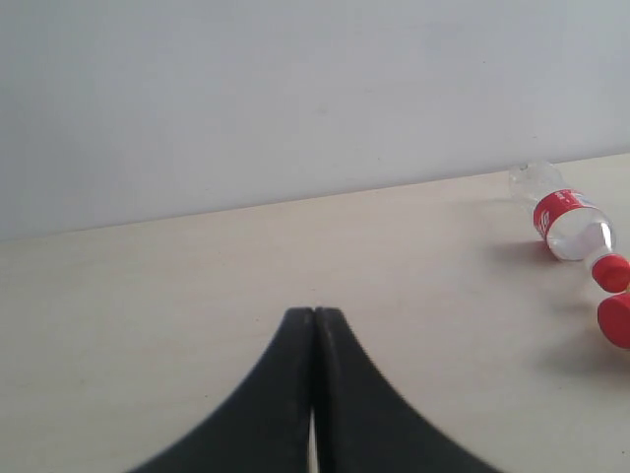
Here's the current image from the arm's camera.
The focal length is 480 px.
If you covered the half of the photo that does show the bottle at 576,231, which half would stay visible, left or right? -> left
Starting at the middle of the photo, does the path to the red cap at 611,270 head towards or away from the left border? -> away from
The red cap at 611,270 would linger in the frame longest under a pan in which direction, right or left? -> right
